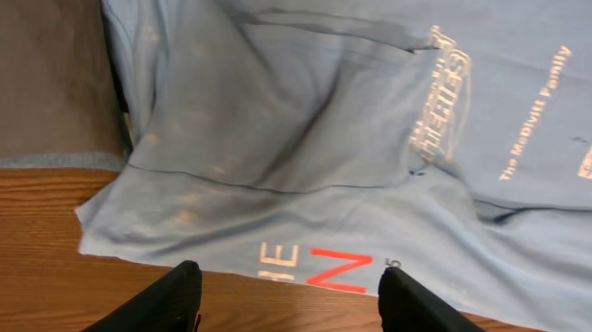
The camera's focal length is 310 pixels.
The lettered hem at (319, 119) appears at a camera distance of 23.2 centimeters.
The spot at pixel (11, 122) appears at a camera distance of 17.4 centimeters.
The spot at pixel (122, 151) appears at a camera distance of 22.9 centimeters.
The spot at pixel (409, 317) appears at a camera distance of 7.3 centimeters.
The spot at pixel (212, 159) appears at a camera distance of 24.9 centimeters.
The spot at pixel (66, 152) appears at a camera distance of 20.0 centimeters.
